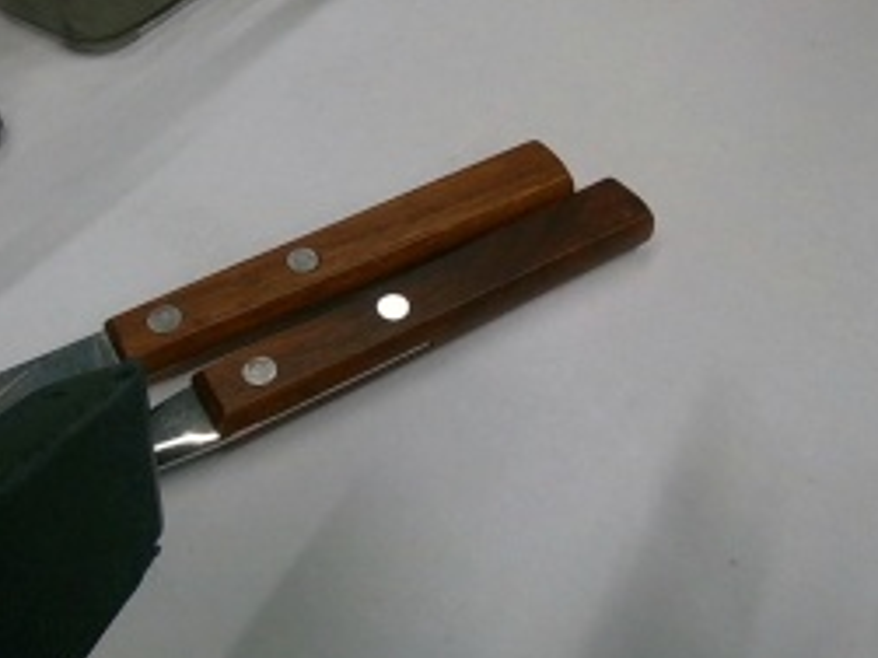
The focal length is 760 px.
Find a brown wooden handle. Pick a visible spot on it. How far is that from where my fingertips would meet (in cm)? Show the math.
Where the fingertips would meet: pixel (522, 390), depth ≈ 11.4 cm
Brown wooden handle: pixel (183, 327), depth ≈ 13.4 cm
Forward = object depth - fingertip depth = 13.4 - 11.4 = 2.0 cm
Right of the fingertips ≈ -5.8 cm
Down from the fingertips ≈ -1.0 cm
Distance = √(forward² + right² + down²) = √(2.0² + (-5.8)² + (-1.0)²) = 6.2 cm
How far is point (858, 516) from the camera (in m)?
0.134
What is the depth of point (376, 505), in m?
0.127
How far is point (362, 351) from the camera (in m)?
0.135
